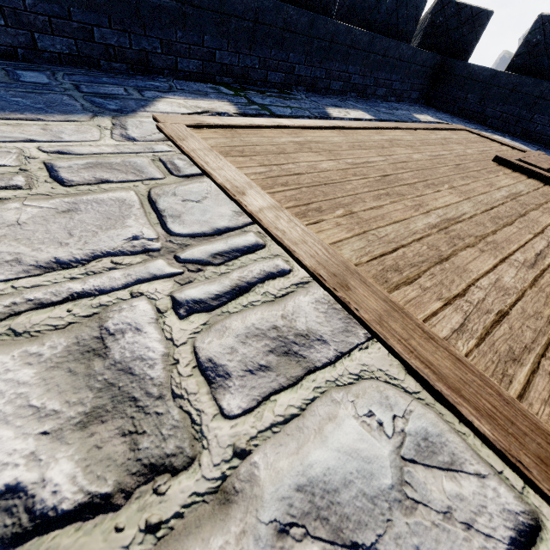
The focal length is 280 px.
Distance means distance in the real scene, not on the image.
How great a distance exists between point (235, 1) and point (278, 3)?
709 millimetres

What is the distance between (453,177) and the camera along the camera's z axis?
9.21 ft

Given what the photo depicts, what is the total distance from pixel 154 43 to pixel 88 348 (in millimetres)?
4098

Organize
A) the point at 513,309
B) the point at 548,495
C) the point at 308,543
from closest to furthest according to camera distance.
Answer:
the point at 308,543 → the point at 548,495 → the point at 513,309

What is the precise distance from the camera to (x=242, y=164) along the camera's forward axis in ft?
6.51

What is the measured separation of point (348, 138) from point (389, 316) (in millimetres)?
2702

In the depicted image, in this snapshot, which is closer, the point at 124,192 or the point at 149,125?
the point at 124,192

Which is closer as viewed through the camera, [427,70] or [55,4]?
[55,4]

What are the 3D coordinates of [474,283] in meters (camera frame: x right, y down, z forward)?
(1.05, 0.04, 1.45)

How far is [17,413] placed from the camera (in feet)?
2.09

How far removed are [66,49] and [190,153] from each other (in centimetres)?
259

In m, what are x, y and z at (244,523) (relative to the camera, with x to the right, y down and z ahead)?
(-0.06, 0.52, 0.57)

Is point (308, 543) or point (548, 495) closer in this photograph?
point (308, 543)

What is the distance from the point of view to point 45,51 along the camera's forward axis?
2.89m

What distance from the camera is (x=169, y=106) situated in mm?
2672

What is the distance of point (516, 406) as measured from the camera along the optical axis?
2.88 feet

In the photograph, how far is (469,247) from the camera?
1732 millimetres

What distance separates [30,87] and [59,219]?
2073 millimetres

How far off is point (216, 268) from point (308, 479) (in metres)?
0.77

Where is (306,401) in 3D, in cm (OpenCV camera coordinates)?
(9, 36, 79)

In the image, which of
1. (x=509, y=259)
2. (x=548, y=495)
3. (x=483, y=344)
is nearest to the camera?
(x=548, y=495)

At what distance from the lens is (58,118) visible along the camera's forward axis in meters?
1.93

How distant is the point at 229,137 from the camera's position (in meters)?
2.36
